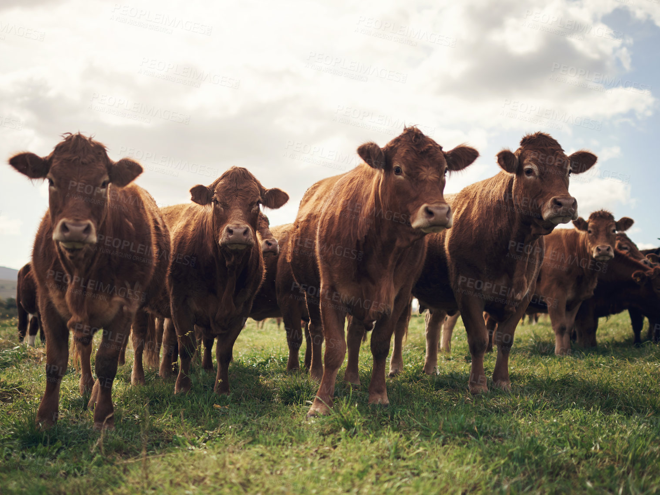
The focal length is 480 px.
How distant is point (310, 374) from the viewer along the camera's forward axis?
20.8ft

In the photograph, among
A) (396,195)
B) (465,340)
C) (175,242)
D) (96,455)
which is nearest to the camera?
(96,455)

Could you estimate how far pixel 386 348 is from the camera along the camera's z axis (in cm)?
536

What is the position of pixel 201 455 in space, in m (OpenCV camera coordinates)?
(-0.99, 1.61, 3.67)

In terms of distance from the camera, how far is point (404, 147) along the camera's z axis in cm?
512

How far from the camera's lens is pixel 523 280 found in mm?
6220

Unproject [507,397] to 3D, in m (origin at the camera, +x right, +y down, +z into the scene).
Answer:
(1.97, 1.66, 5.35)

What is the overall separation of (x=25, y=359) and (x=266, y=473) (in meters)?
7.08

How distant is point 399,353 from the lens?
7.87m

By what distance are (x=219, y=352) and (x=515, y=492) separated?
388cm

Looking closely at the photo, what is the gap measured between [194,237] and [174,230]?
93 cm

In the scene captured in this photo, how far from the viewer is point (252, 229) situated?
6.18 m

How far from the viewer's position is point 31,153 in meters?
4.59

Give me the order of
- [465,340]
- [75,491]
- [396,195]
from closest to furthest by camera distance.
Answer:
[75,491], [396,195], [465,340]

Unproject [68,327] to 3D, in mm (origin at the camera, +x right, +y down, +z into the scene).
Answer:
(-2537, 772, 4582)

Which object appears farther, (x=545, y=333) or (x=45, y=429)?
(x=545, y=333)

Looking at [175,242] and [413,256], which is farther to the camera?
[175,242]

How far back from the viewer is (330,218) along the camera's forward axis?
223 inches

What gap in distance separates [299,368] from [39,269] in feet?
13.4

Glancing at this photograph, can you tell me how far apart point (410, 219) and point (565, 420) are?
2.37 metres

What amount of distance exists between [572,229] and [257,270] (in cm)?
879

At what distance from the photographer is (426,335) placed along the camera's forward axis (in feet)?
26.6

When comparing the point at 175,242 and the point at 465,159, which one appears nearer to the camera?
the point at 465,159
